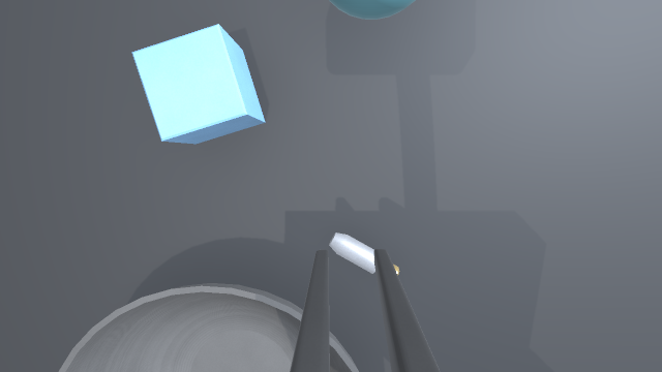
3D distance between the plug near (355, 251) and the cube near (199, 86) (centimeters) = 12.6
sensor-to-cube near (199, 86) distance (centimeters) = 18.0
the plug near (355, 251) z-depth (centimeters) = 21.8
